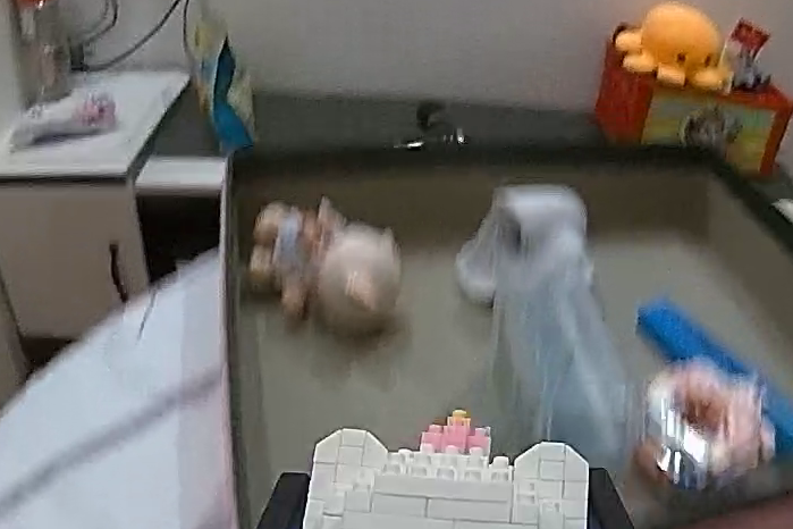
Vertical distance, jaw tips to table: 10.4cm
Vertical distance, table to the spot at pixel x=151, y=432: 0.0cm
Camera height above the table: 21.3cm
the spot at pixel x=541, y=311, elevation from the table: 6.2cm
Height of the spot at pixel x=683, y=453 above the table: 2.6cm
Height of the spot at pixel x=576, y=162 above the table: 4.6cm
